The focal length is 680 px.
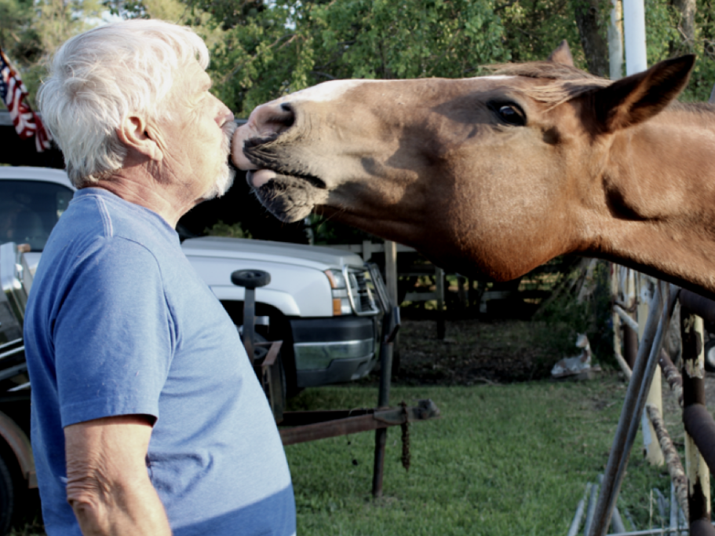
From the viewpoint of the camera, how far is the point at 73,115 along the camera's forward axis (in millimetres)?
1388

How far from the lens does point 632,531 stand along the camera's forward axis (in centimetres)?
383

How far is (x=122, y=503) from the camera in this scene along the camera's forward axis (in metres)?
1.22

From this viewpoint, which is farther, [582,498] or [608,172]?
[582,498]

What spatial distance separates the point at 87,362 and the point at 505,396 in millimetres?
6993

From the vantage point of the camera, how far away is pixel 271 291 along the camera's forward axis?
5.77m

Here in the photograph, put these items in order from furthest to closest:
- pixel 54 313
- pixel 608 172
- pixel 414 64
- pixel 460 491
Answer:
pixel 414 64
pixel 460 491
pixel 608 172
pixel 54 313

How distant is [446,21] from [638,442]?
5.11 meters

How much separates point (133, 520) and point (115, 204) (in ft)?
1.94

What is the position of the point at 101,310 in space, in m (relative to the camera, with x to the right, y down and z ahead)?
(-0.45, 0.07, 1.21)

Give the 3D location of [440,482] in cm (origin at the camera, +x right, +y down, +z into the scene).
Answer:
(63, 160, 512)

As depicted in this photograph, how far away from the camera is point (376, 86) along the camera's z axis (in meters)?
1.79

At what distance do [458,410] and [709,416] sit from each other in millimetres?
4734

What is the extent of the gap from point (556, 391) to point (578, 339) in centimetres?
105

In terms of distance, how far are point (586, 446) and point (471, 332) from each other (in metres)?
6.83

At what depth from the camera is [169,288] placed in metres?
1.33

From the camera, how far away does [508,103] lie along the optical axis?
169 cm

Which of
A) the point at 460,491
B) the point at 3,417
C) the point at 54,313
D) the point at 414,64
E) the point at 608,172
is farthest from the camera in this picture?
the point at 414,64

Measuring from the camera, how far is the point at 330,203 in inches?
69.3

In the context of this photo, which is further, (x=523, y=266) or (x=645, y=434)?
(x=645, y=434)

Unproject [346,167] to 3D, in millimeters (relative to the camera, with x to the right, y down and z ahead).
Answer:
(-27, -255, 1714)

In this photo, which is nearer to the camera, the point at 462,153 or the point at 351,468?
the point at 462,153

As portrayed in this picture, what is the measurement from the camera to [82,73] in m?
1.38
